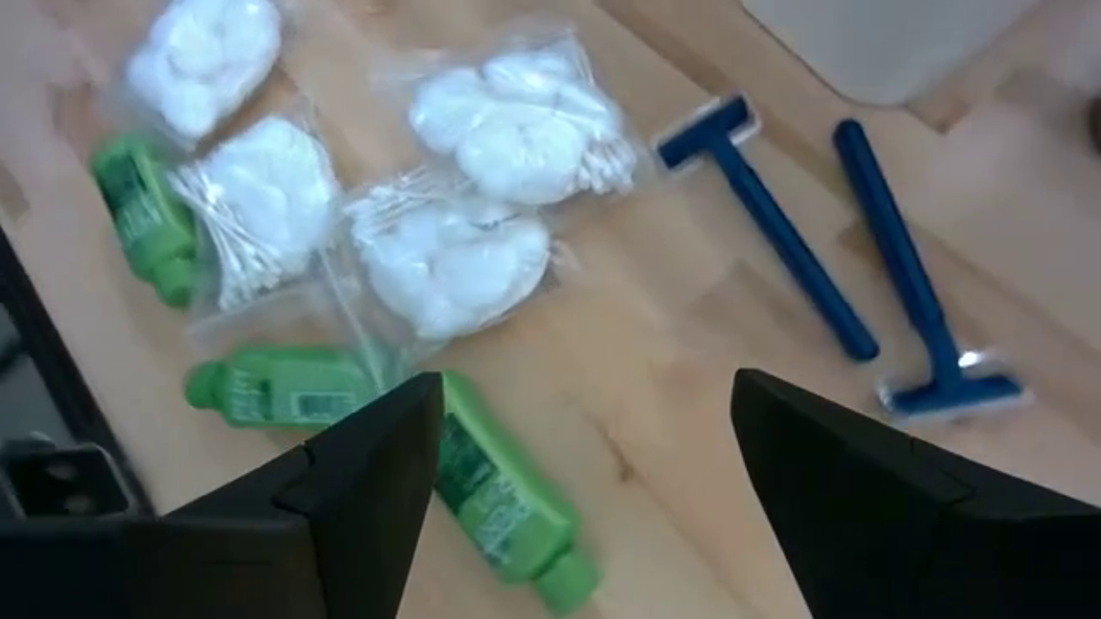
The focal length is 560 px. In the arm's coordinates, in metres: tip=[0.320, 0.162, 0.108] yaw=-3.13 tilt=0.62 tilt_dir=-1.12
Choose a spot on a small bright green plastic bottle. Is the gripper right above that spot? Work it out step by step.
Small bright green plastic bottle: at (499, 499)
Where the gripper would land: (660, 410)
Error right in the image ≈ -0.055 m
Error up in the image ≈ -0.032 m
Image right, in the arm's axes = (cos(yaw), sin(yaw)) = (cos(-3.13), sin(-3.13)) = (-1.000, -0.012)
Image up, in the arm's axes = (-sin(yaw), cos(yaw)) = (0.012, -1.000)
Move = error right * image right + error up * image up = -0.055 * (-1.000, -0.012) + (-0.032) * (0.012, -1.000) = (0.055, 0.033) m
Goal = tip + move = (0.320, 0.162) + (0.055, 0.033) = (0.375, 0.195) m
Length of the move = sqrt(0.055^2 + 0.033^2) = 0.064 m
Lined up (within 0.02 m)? 0.064 >= 0.02, so no
